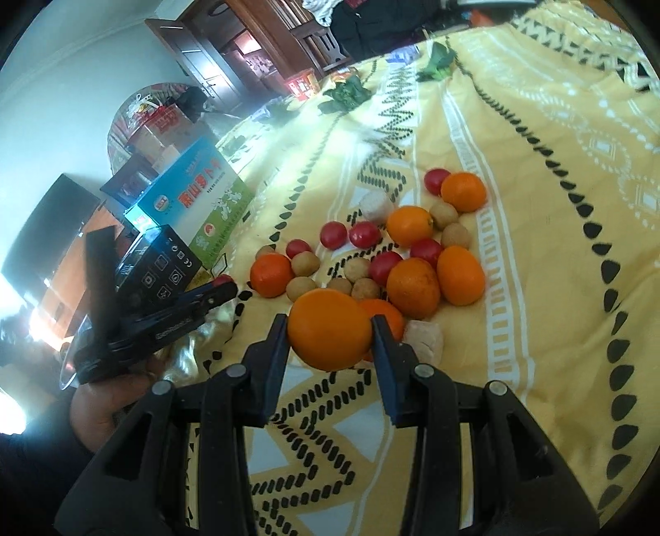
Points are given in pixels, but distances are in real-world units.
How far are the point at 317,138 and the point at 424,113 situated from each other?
0.678 ft

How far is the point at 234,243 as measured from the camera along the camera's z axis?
0.345 m

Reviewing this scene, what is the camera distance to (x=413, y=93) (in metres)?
0.419

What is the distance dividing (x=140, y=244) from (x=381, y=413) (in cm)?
33.1

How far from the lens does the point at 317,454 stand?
0.119 m

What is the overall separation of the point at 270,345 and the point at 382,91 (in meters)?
0.638

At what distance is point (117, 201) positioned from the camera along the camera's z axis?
4.280 feet

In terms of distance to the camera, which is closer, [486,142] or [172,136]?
[486,142]

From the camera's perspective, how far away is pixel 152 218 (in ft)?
0.922

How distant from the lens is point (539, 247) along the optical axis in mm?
129

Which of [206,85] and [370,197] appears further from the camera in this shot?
[206,85]

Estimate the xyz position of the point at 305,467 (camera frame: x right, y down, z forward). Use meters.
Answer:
(-0.012, 0.121, 0.113)

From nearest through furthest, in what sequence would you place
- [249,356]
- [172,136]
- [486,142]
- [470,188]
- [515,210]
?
[249,356], [515,210], [470,188], [486,142], [172,136]

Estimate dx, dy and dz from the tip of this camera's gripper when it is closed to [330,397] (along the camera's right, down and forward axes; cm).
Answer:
(0.2, 5.3, 2.2)

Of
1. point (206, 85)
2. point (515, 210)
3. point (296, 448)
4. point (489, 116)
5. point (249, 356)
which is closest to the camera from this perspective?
point (249, 356)

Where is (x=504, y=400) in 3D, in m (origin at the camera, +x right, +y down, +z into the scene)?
(0.056, 0.044, 0.056)

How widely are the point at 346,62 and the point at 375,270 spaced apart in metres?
1.867

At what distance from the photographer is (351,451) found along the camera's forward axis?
0.391 ft

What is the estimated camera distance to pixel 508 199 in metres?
0.166

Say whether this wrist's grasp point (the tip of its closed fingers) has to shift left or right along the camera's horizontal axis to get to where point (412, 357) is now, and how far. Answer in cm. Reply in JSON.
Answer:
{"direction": "right", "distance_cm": 3.1}

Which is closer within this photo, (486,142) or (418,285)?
(418,285)

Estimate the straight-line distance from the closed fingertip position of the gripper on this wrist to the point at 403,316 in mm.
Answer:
57

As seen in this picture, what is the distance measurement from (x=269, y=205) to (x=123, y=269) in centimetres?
22.9

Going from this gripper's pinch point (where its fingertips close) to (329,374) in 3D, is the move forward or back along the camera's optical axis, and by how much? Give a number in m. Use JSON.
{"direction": "forward", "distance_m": 0.028}

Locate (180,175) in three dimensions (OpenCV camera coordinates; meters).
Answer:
(-0.216, -0.129, 0.316)

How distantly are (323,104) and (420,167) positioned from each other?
415 millimetres

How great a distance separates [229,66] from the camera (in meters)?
2.134
